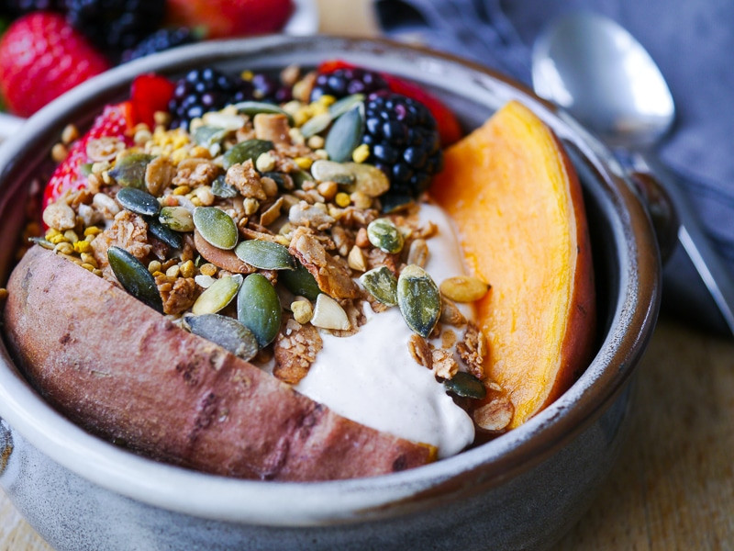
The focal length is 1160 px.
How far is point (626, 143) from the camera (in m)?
0.323
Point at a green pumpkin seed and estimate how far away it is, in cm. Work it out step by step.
Position in the image: (225, 333)
Edges: (186, 316), (258, 349)
Span in the image = √((258 − 186)² + (349 − 316)²) = 79 px
Physical span ≈ 1.4 cm
Distance = focal length × physical span ÷ span in the image = 1160 × 1.4 ÷ 79 = 20.6 cm
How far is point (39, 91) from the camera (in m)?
0.329
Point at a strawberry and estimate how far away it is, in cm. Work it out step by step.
Position in the image: (417, 95)
Edges: (328, 60), (461, 128)
Span in the image = √((461 − 328)² + (128 − 60)²) = 149 px
Physical span ≈ 3.4 cm
Distance = focal length × physical span ÷ span in the image = 1160 × 3.4 ÷ 149 = 26.5 cm
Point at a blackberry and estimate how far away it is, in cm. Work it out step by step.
Position in the image: (402, 141)
Edges: (383, 92), (421, 192)
Span in the image = √((421 − 383)² + (192 − 92)²) = 107 px
Physical span ≈ 2.2 cm
Distance = focal length × physical span ÷ span in the image = 1160 × 2.2 ÷ 107 = 23.9 cm
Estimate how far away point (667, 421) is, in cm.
25.5
